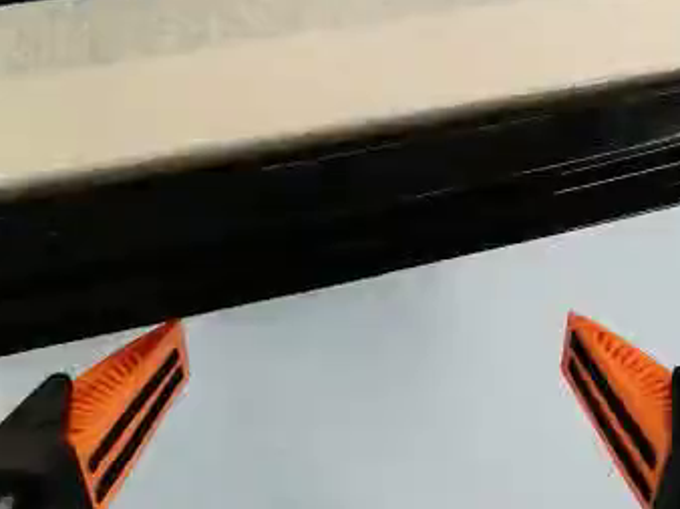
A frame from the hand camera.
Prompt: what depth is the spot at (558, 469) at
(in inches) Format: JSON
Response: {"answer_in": 36.3}

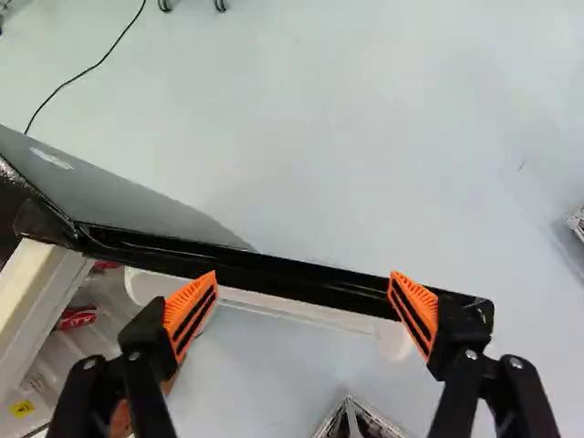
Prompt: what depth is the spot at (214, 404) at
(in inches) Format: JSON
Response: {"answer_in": 36.8}

